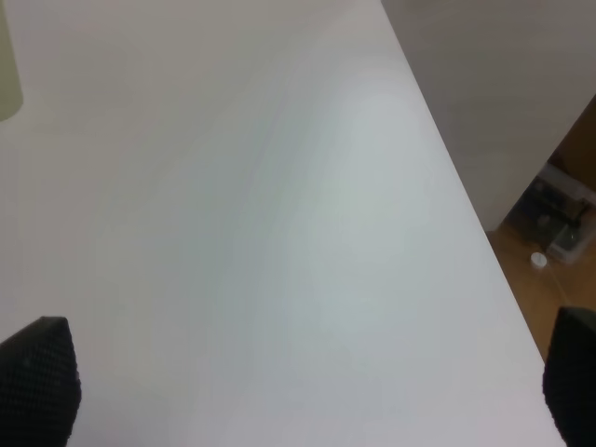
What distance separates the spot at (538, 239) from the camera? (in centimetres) 116.4 cm
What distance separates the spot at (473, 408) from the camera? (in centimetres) 28.9 cm
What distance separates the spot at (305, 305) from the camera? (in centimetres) 32.2 cm
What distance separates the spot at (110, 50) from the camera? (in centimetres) 47.3 cm
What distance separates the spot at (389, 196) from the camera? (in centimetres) 37.8 cm
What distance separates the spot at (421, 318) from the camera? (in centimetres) 32.0 cm
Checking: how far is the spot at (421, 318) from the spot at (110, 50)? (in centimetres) 33.8 cm
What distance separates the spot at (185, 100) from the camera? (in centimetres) 43.6 cm
